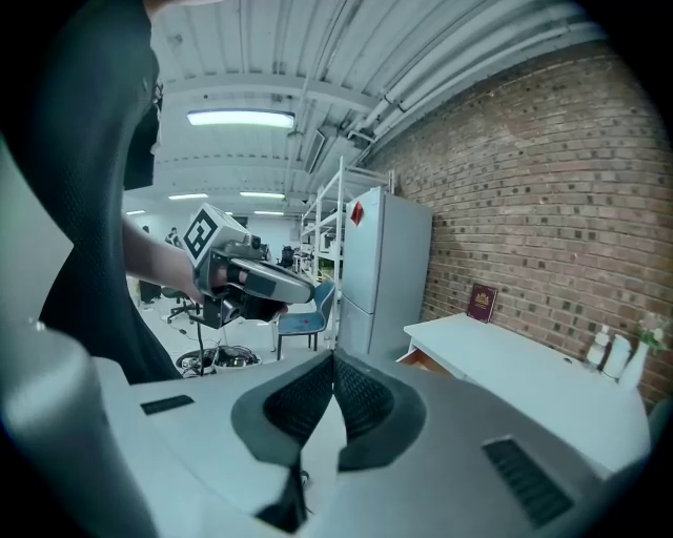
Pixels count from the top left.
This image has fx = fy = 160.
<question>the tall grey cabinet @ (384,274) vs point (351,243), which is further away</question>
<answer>point (351,243)</answer>
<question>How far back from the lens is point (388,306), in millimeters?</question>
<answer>1104 millimeters</answer>
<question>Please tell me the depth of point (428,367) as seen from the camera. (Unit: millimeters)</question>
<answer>695 millimeters</answer>
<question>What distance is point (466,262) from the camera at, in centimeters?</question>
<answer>92.7 centimeters</answer>
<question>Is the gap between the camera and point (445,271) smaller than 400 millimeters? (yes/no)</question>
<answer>no</answer>
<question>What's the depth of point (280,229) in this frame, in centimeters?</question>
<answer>477.1 centimeters</answer>
